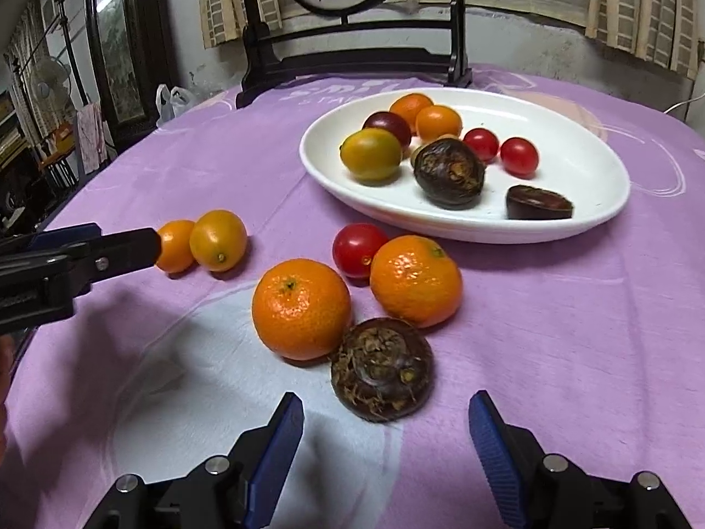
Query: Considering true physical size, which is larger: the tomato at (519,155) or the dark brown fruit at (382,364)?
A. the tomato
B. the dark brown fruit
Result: B.
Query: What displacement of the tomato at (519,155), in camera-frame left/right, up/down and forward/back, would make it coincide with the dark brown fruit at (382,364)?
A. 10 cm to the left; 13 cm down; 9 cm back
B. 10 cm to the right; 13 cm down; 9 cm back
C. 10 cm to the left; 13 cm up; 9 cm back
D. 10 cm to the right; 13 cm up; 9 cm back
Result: A.
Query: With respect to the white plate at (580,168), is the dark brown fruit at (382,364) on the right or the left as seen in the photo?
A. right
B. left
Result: B.
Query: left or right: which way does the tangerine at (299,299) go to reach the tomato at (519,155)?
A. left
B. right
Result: B.
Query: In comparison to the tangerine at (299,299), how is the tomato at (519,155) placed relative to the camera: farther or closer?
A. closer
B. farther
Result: B.
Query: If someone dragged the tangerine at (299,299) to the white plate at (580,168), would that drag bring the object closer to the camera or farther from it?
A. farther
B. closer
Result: A.
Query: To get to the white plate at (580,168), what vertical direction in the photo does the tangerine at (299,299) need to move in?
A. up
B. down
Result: A.
